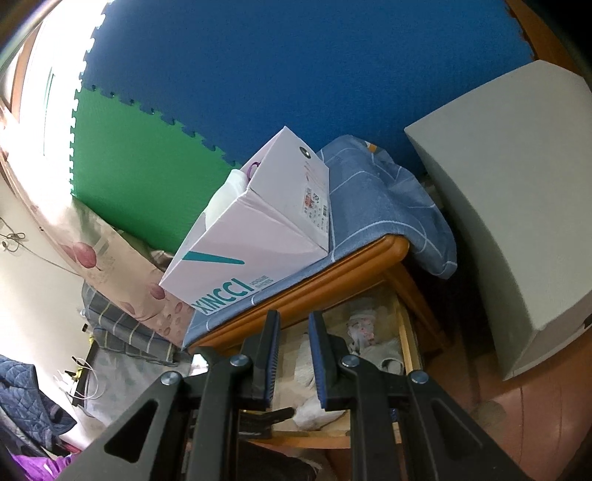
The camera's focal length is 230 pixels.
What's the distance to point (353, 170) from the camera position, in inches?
13.0 in
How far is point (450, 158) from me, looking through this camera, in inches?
8.9 in
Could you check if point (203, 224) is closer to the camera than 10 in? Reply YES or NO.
NO
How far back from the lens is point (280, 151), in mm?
290 mm
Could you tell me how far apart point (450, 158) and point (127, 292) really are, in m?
1.074 m
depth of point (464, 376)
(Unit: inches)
15.2 in
